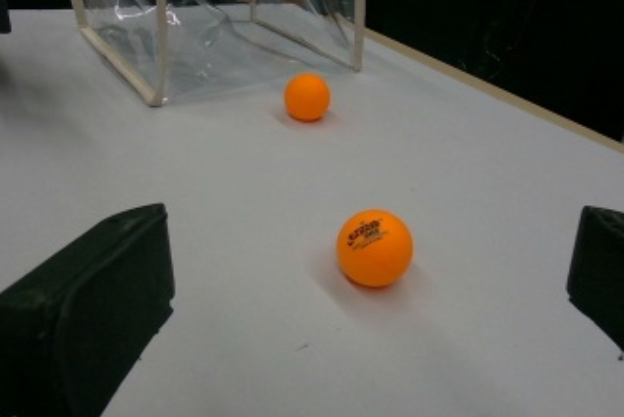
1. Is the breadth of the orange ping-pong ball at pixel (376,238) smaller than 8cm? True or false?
True.
